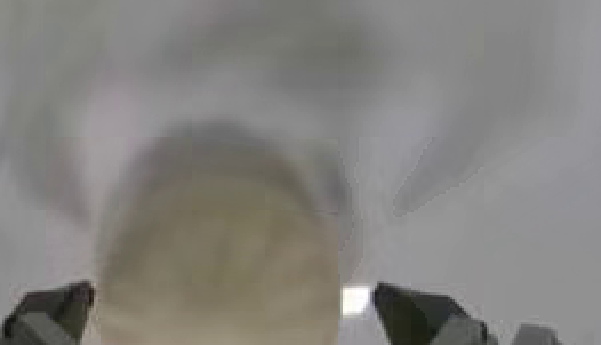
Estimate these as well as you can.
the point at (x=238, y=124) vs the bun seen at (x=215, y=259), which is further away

the point at (x=238, y=124)

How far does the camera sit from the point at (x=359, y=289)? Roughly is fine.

~277 mm

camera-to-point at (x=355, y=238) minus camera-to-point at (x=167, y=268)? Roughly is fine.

~51 mm

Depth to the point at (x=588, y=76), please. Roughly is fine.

~277 mm

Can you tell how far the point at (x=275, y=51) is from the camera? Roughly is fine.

~261 mm

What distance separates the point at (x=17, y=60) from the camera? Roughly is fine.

~261 mm

